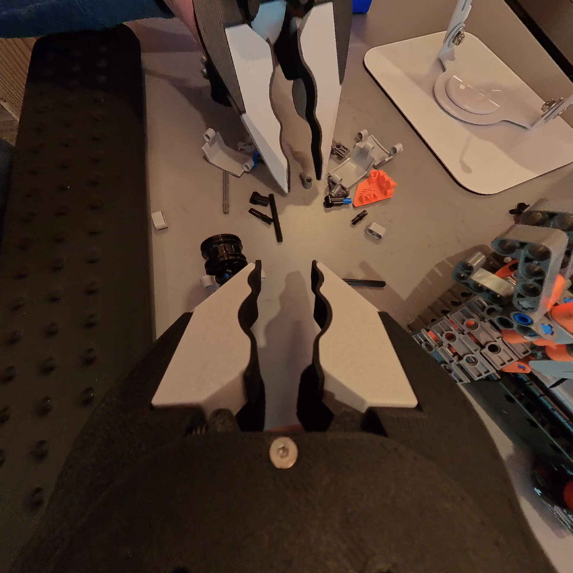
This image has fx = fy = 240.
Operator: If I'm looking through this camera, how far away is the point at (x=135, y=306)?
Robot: roughly 16.0 cm
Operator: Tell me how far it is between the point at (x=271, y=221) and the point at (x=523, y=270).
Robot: roughly 16.0 cm
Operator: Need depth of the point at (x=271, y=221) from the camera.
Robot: roughly 20.2 cm
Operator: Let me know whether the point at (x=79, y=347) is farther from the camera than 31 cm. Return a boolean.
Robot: false
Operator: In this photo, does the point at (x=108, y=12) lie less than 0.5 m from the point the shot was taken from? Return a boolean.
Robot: true
